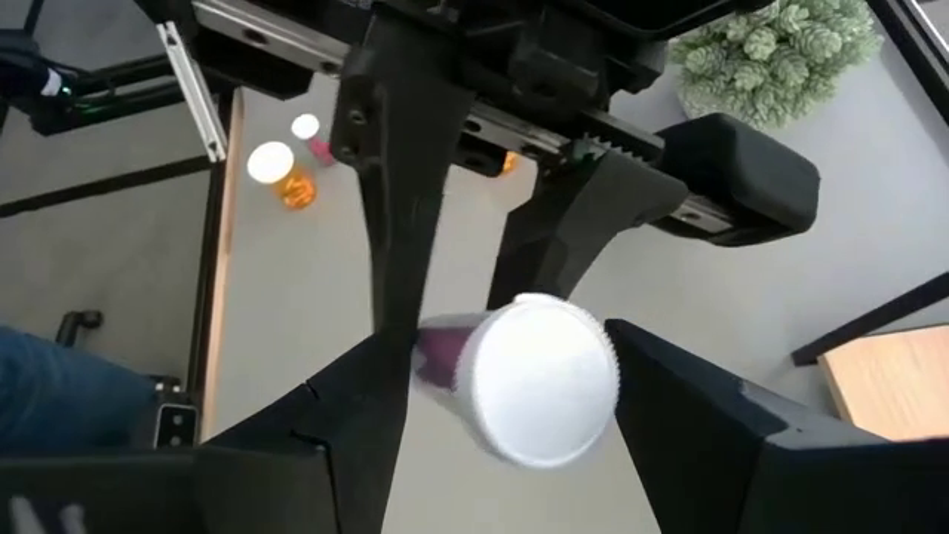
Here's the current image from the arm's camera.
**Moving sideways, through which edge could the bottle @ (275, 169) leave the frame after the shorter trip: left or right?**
left

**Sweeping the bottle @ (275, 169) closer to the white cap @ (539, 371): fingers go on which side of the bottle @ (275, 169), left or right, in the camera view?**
left

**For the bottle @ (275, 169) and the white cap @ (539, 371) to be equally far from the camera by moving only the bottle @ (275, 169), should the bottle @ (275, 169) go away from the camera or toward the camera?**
toward the camera

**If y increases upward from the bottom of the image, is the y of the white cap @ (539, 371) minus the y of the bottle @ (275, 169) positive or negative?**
negative

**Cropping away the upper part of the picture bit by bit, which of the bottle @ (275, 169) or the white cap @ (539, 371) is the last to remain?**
the white cap

